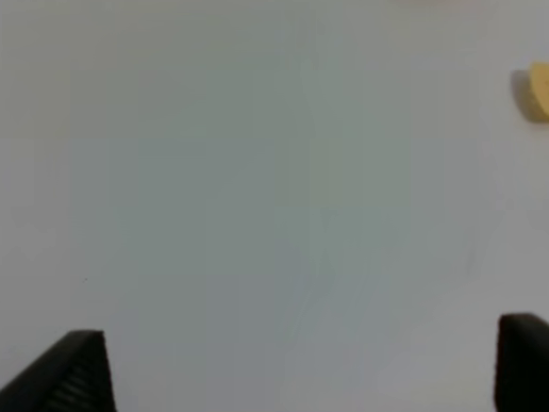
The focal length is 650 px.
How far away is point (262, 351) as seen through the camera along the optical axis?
34.9 cm

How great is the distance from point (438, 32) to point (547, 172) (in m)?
0.141

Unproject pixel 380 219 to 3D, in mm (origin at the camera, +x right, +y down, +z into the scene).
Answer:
(65, 8, 396)

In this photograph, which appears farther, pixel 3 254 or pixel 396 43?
pixel 396 43

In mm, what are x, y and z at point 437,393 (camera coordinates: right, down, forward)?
(84, 96, 339)

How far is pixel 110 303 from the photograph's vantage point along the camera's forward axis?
363mm

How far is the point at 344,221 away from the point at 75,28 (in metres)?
0.256

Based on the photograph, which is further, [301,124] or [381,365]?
[301,124]

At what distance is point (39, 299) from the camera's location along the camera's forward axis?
36.4 centimetres

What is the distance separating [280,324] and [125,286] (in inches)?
3.56

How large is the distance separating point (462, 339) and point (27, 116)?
0.310 m

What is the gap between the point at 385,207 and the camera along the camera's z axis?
401 mm

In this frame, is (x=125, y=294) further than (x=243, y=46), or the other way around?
(x=243, y=46)

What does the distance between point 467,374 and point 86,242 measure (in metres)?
0.226

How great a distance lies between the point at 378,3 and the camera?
50.7 centimetres

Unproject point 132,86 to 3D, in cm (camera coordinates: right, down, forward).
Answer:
(-10.0, -8.4, 45.3)

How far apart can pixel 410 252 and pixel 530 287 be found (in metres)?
0.069

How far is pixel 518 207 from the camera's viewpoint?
15.89 inches

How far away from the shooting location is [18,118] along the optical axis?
17.16 inches

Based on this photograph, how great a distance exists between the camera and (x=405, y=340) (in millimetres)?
354

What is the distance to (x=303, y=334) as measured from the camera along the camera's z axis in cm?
35.4
